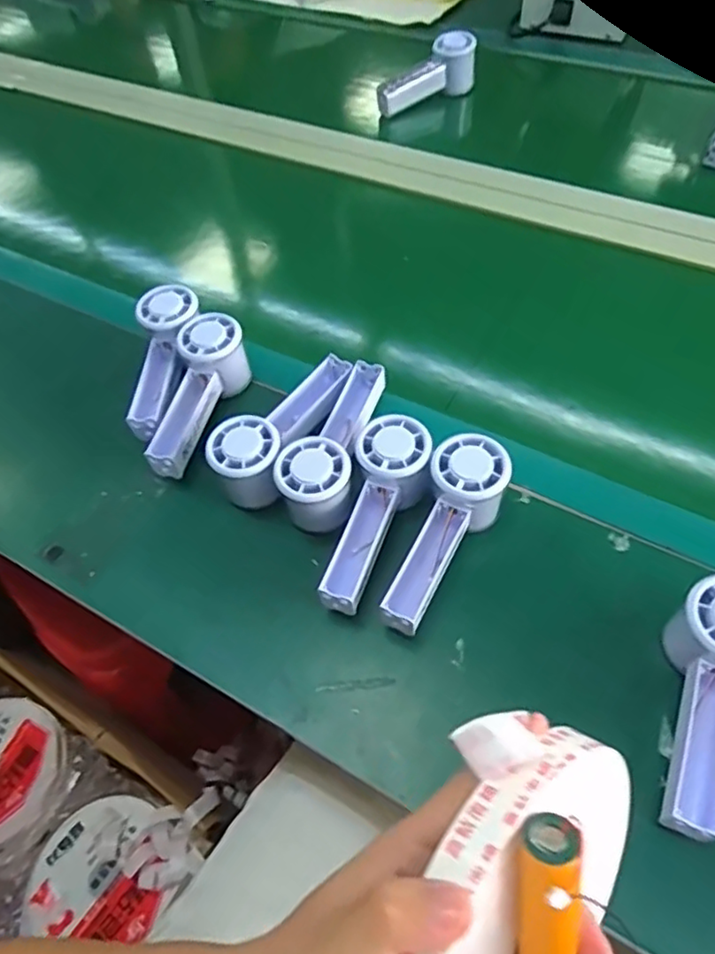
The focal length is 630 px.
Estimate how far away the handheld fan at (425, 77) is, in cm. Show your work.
Edges: (377, 88), (475, 58)
Real size ≈ 14.2 cm
Size in pixels = √((475 - 377)² + (88 - 58)²) = 102 px
Depth = focal length × real size / size in pixels = 630 × 14.2 / 102 = 87.7 cm
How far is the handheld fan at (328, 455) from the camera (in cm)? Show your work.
Edges: (359, 360), (310, 533)
Real size ≈ 14.7 cm
Size in pixels = √((359 - 310)² + (533 - 360)²) = 180 px
Depth = focal length × real size / size in pixels = 630 × 14.7 / 180 = 51.5 cm
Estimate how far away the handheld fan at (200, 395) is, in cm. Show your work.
Edges: (225, 313), (178, 480)
Real size ≈ 15.2 cm
Size in pixels = √((225 - 178)² + (480 - 313)²) = 173 px
Depth = focal length × real size / size in pixels = 630 × 15.2 / 173 = 55.4 cm
